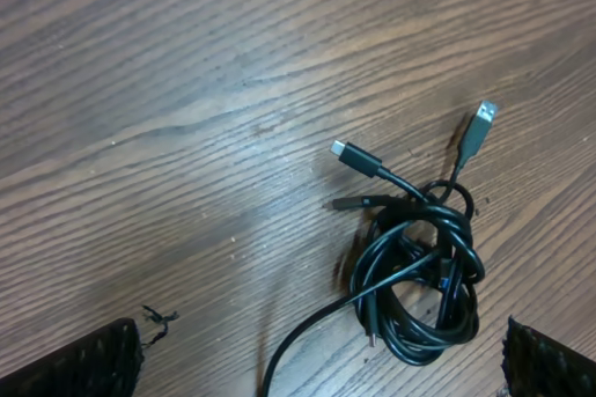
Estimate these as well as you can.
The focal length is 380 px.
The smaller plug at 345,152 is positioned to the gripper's right.
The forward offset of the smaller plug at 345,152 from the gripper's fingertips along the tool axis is 13.0 centimeters.
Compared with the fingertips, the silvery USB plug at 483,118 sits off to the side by 10.5 centimeters to the right.
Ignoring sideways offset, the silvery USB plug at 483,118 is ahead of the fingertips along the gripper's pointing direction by 18.1 centimeters.
